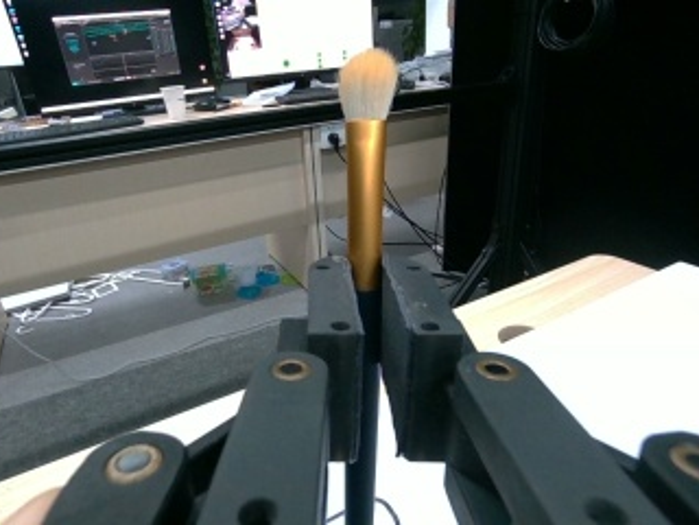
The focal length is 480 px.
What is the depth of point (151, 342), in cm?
174.1
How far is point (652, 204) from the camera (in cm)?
109.2
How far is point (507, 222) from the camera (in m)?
1.453
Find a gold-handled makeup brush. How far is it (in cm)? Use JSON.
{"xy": [368, 75], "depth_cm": 9.7}
